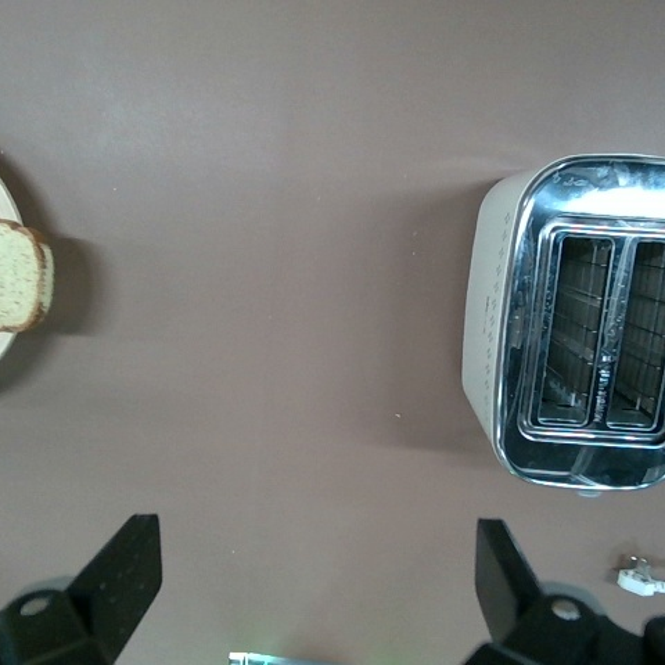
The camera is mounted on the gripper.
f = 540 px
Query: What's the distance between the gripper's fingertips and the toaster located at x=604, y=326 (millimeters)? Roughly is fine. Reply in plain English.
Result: About 303 millimeters straight-line.
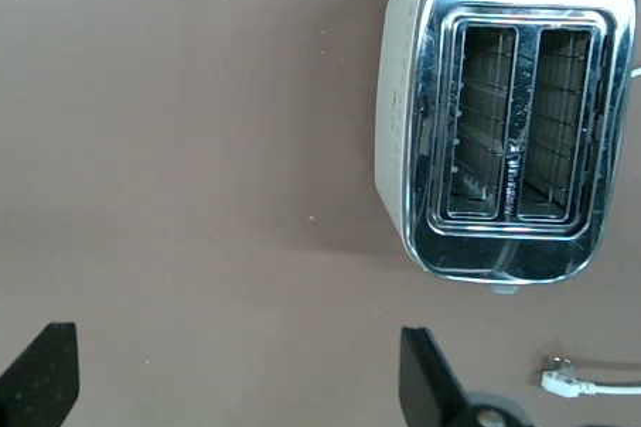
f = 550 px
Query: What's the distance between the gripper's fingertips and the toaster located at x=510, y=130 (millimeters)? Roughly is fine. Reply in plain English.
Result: About 302 millimeters straight-line.
